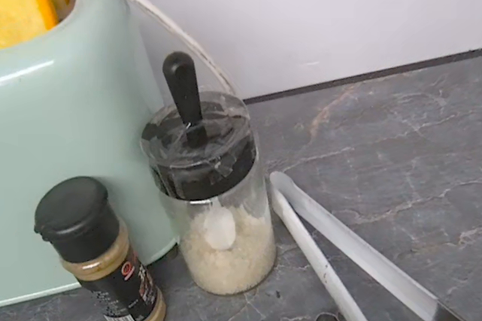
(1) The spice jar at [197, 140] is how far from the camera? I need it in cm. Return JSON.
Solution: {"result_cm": 27}
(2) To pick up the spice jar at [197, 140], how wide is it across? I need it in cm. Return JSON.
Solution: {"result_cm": 6}
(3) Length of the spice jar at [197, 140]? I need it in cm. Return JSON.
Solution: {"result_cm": 15}
